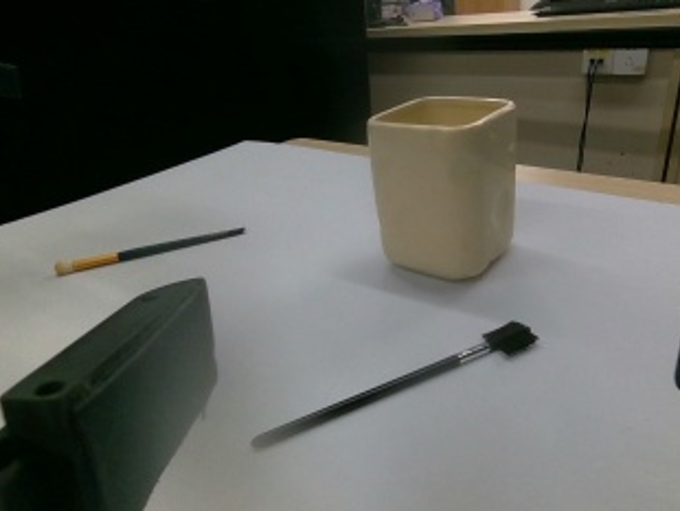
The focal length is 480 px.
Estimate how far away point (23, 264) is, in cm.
42.8
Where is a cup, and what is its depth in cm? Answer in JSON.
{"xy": [442, 139], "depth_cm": 28.2}
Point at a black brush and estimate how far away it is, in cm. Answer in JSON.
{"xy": [512, 336], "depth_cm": 27.7}
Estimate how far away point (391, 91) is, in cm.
178.3
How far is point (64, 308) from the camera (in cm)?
35.6
